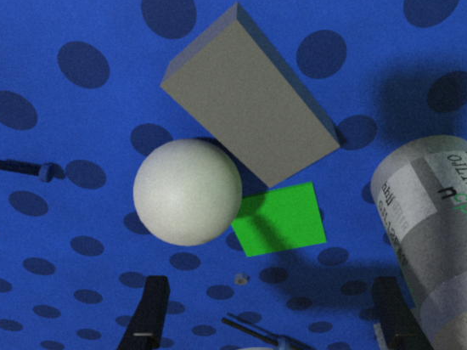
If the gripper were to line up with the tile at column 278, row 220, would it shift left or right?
Hmm, right.
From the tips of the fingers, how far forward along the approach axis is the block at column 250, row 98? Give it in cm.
About 6.1 cm, forward only.
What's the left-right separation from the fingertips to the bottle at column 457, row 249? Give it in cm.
Just about 8.0 cm right.
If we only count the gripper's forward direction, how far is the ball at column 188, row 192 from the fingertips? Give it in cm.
That'd be 3.8 cm.
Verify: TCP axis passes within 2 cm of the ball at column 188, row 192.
no
